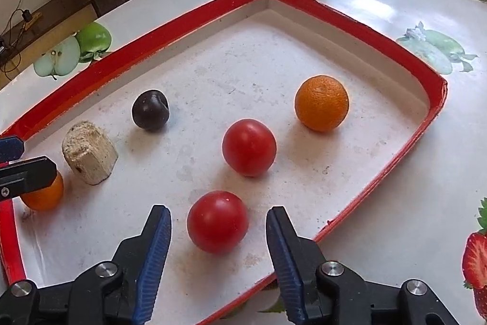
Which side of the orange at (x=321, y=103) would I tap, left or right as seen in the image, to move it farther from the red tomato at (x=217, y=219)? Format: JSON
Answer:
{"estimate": "left"}
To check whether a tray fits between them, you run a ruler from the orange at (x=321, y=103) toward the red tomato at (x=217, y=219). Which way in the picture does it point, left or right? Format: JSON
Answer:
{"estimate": "left"}
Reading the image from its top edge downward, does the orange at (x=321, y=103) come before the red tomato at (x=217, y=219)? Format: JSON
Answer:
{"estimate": "yes"}
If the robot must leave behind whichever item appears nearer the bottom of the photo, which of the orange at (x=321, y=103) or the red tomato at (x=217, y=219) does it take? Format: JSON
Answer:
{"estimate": "the orange"}
